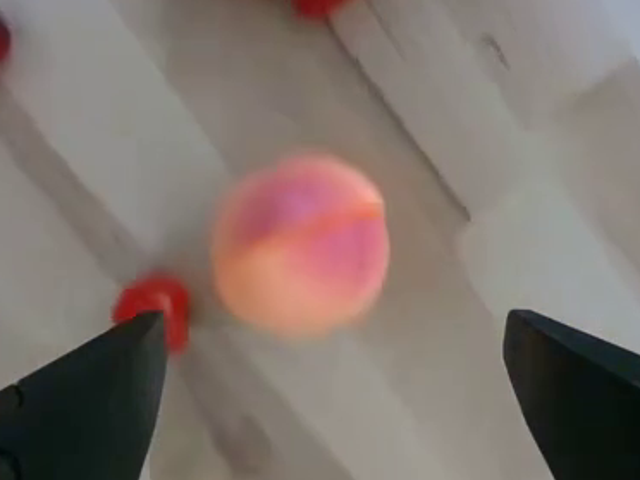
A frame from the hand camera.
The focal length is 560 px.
To line up with the pink-orange peach, does the gripper go right or left? Answer: Left.
Pick the red cherry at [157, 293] as your reference: is the pink-orange peach to the left or to the right in the frame? Answer: Right.
